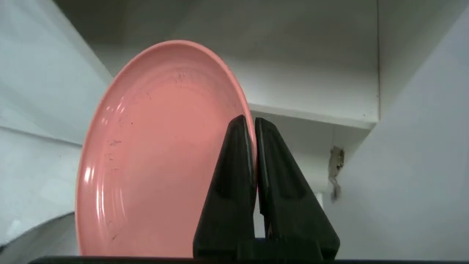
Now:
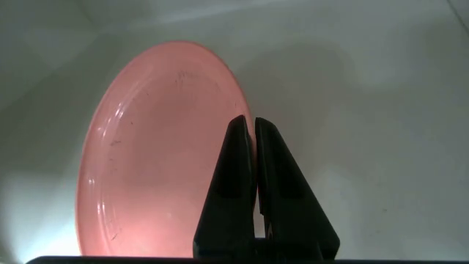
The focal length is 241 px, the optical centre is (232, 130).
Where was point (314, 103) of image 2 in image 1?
[286, 10]
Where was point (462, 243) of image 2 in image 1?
[335, 69]
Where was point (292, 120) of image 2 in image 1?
[272, 19]
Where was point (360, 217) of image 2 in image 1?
[300, 62]
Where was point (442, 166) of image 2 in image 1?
[339, 43]
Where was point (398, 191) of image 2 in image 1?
[318, 52]
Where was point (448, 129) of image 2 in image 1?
[347, 28]
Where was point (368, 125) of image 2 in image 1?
[312, 24]
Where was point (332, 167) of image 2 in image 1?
[290, 43]
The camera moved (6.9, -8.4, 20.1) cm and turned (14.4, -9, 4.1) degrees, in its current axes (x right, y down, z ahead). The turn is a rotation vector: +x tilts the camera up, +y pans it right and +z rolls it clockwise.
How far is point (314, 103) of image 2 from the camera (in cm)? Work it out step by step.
In image 1: (286, 10)
Lens distortion: small
Without the rotation = (286, 10) rotated by (-14.4, 9, -4.1) degrees = (314, 70)
Disparity in y = 70 - 103 = -33 px
Pixels from centre = 70 - 130 = -60 px
Depth = (focal length * move down - pixels from centre * move ahead) / disparity = (241 * (-8.4) - (-60) * 20.1) / (-33) = (-2024.4 - (-1206)) / (-33) = -818.4 / (-33) = 24.8 cm
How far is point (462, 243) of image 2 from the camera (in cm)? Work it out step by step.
In image 1: (335, 69)
Lens distortion: small
Without the rotation = (335, 69) rotated by (-14.4, 9, -4.1) degrees = (376, 120)
Disparity in y = 120 - 243 = -123 px
Pixels from centre = 120 - 130 = -10 px
Depth = (focal length * move down - pixels from centre * move ahead) / disparity = (241 * (-8.4) - (-10) * 20.1) / (-123) = (-2024.4 - (-201)) / (-123) = -1823.4 / (-123) = 14.8 cm
